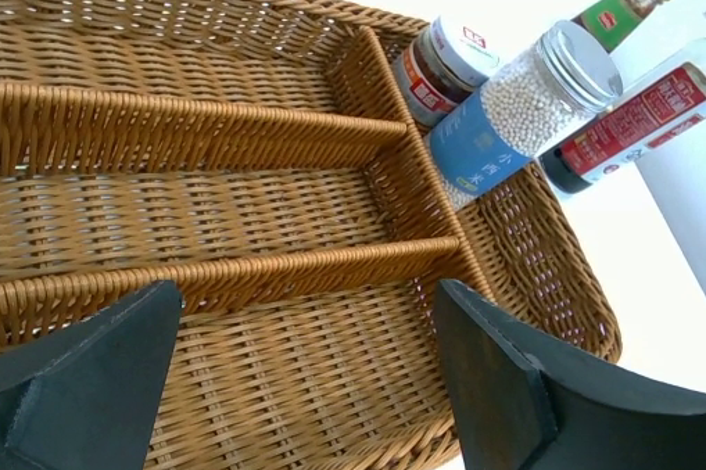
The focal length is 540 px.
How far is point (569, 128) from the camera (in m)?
0.326
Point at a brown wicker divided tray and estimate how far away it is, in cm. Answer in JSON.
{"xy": [119, 117], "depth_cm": 24.4}
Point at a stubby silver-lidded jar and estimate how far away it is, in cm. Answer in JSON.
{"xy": [563, 79], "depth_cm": 30.1}
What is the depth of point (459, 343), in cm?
12.4
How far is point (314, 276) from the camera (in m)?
0.269
